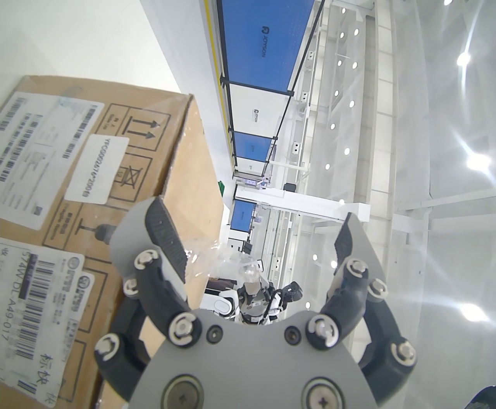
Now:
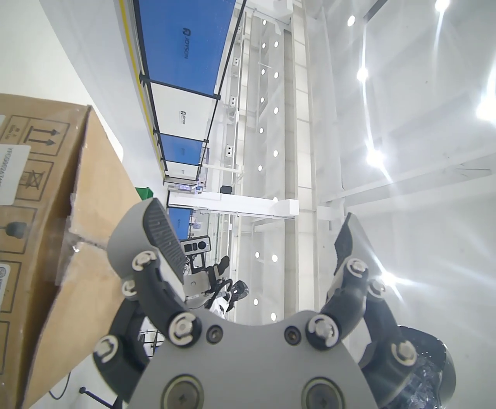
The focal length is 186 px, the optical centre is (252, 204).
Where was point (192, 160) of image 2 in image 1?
[260, 156]
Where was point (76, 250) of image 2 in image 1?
hidden
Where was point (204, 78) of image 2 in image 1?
[279, 76]
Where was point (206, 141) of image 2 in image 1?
[275, 138]
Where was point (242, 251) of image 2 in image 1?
[300, 251]
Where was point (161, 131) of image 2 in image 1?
[235, 129]
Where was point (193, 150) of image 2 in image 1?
[262, 146]
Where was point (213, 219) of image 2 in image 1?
[274, 215]
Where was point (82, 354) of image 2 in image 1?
hidden
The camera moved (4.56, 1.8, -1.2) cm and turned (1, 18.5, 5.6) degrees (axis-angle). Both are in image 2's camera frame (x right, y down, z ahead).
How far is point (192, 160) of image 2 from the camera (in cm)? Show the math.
Match in image 1: (260, 156)
Lens distortion: small
With the camera's turn undone = (260, 156) rotated by (-1, -18.5, -5.6) degrees = (194, 160)
Disparity in x = 194 - 192 = 2 px, too small to triangulate
Estimated depth ≈ 474.0 cm
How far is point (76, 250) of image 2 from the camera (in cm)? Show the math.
Match in image 1: hidden, so can't triangulate
Estimated depth ≈ 15.3 cm
